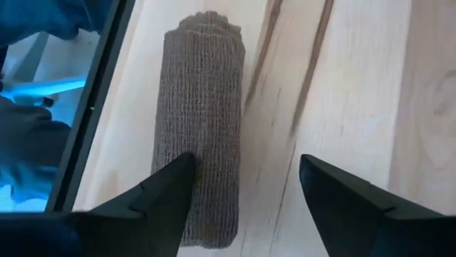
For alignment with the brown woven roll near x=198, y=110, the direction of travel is left.
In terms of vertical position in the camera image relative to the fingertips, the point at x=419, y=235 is further down.
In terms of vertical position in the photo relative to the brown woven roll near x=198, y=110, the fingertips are further down.
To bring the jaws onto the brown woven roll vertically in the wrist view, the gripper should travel 3cm up.
